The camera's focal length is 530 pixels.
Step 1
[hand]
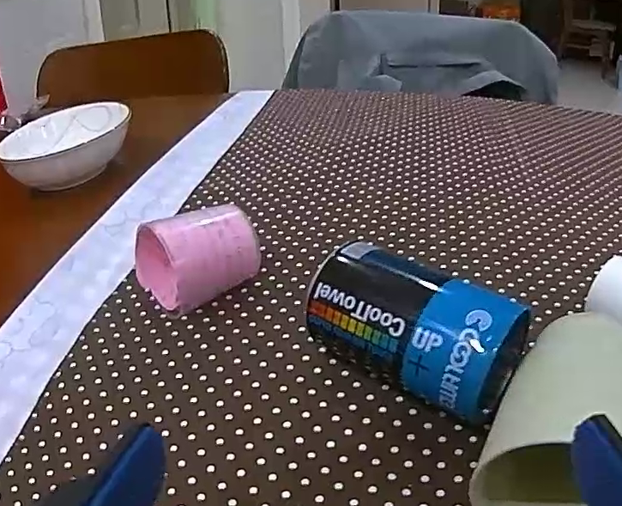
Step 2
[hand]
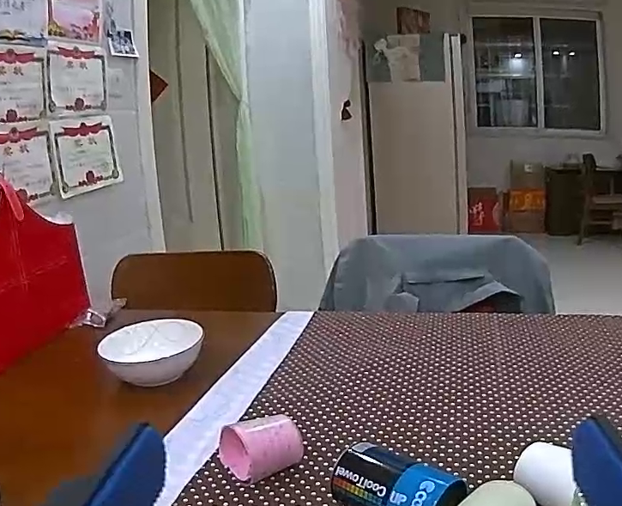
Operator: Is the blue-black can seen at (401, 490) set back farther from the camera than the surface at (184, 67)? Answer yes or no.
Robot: No.
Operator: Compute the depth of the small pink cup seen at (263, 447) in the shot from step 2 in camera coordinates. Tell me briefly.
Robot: 45.3 centimetres or so.
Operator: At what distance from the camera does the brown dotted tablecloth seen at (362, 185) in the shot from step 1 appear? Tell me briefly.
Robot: About 44.2 centimetres.
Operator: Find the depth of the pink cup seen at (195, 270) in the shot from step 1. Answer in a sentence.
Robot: It's about 29.7 centimetres away.
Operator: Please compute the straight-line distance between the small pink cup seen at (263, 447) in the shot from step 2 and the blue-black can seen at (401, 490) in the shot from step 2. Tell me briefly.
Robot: Roughly 13.8 centimetres.
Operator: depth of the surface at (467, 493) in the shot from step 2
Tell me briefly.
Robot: Depth: 40.7 centimetres.
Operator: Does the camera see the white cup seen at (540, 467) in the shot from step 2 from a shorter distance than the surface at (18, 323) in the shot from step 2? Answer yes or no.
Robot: Yes.
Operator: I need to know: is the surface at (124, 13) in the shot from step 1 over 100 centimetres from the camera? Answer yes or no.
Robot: Yes.
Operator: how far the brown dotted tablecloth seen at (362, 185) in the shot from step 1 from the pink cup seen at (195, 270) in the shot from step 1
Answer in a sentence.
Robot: I'd say 19.2 centimetres.
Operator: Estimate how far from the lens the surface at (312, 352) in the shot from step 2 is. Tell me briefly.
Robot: 72.9 centimetres.
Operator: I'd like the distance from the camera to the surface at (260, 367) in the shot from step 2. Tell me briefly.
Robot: 69.6 centimetres.
